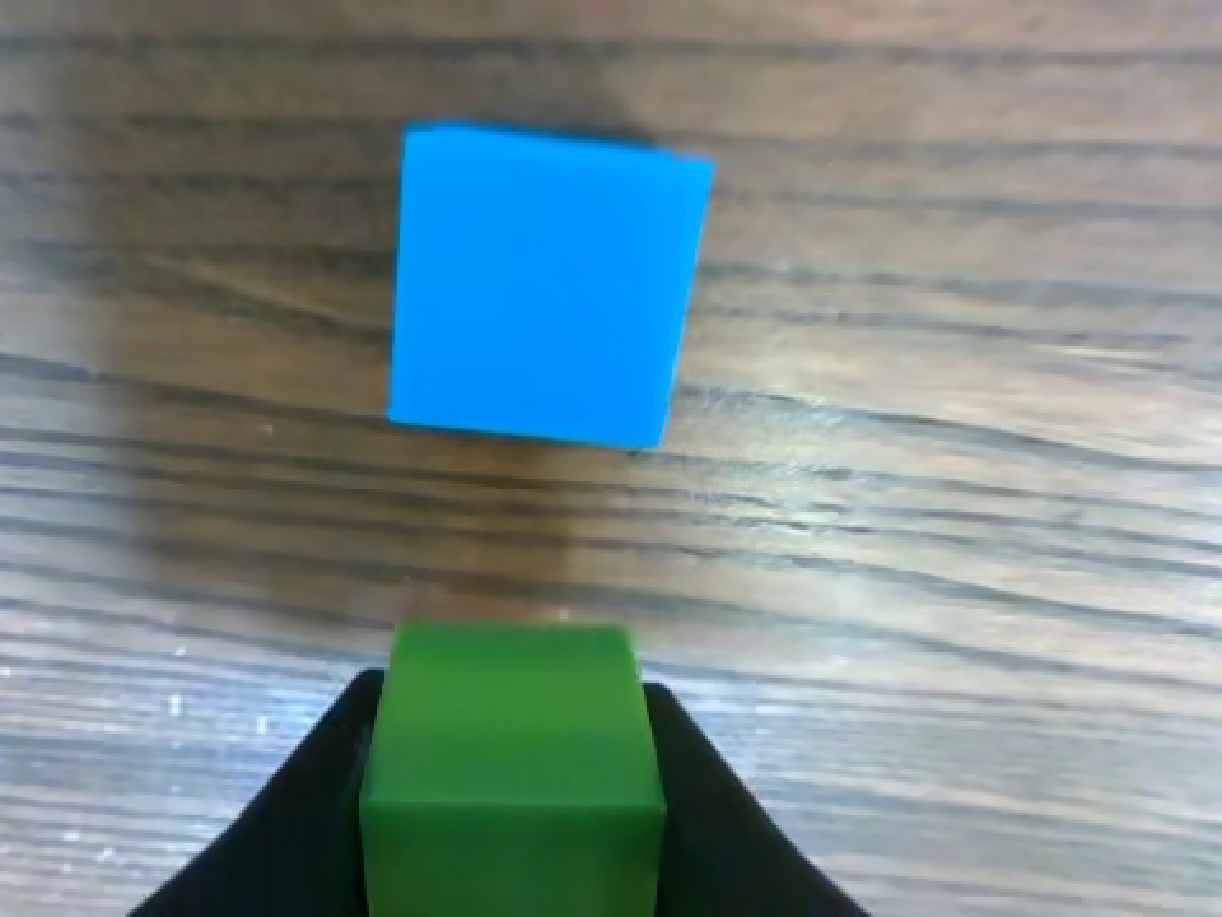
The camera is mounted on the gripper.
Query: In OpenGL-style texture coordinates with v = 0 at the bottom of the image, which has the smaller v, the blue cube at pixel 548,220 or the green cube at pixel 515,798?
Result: the green cube
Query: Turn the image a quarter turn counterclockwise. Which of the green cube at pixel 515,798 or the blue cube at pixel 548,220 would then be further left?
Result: the blue cube
